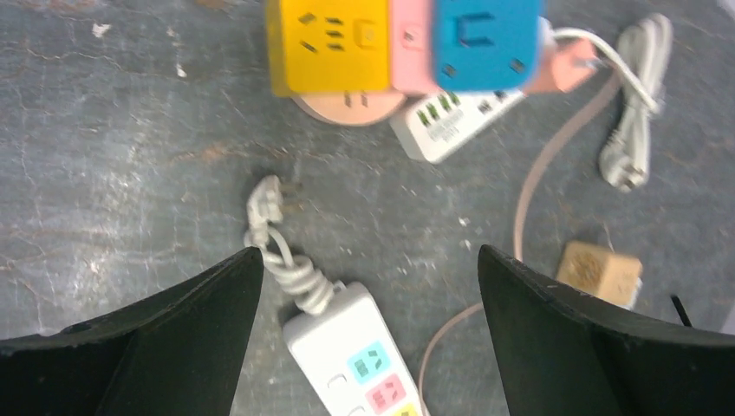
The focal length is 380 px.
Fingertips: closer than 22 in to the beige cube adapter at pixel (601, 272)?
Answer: yes
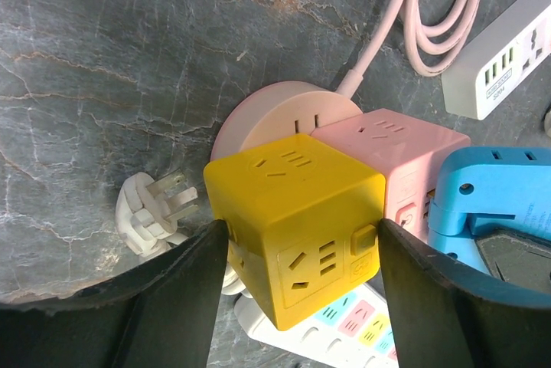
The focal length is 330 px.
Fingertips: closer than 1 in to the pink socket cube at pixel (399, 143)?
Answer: no
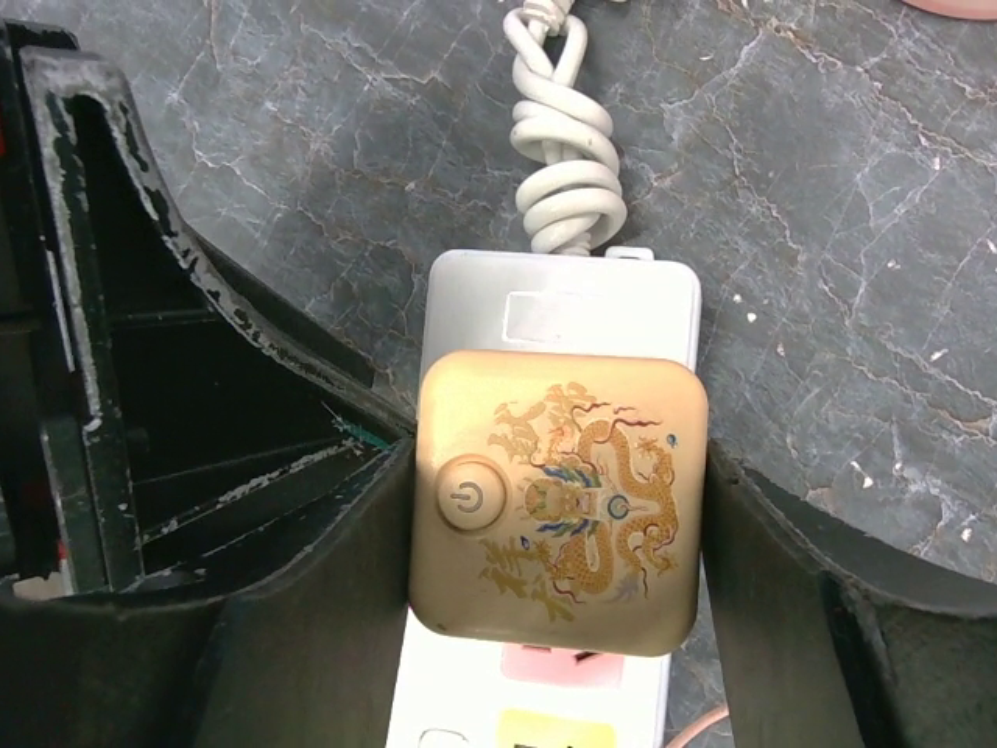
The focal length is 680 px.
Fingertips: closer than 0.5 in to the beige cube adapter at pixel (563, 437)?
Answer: no
